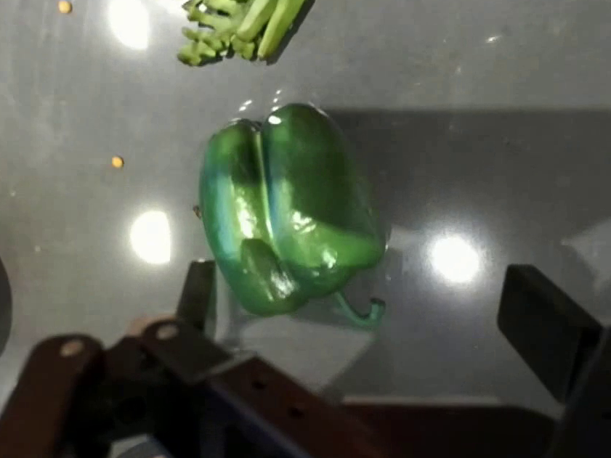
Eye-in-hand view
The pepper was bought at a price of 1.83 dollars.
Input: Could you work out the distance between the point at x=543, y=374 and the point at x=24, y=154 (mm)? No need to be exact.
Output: 259 millimeters
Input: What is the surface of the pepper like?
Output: It is smooth and shiny, with deep grooves running along it.
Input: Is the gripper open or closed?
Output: The gripper is open, with a wide gap between its two fingers.
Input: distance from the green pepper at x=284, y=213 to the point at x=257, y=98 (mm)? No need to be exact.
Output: 87 millimeters
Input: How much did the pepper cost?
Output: I can't tell the pepper's price from the photo.
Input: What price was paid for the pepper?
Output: 1.83 dollars
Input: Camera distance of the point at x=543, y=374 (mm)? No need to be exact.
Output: 143 millimeters
